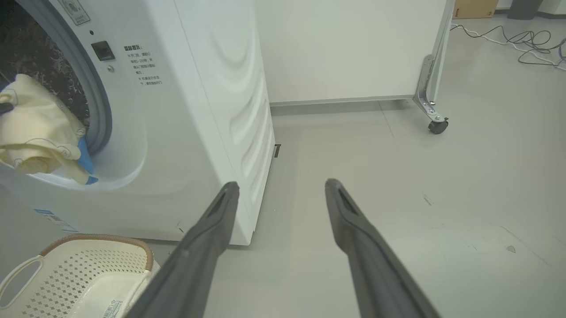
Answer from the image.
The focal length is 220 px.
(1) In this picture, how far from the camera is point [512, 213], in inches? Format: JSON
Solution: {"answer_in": 21.4}
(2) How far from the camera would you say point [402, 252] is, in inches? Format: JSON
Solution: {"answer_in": 19.8}
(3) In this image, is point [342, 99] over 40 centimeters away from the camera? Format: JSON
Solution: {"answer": true}
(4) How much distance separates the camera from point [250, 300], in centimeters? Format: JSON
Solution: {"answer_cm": 45.9}
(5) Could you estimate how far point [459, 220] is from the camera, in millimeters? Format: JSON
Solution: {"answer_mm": 550}
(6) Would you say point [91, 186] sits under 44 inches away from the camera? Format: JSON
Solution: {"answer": true}
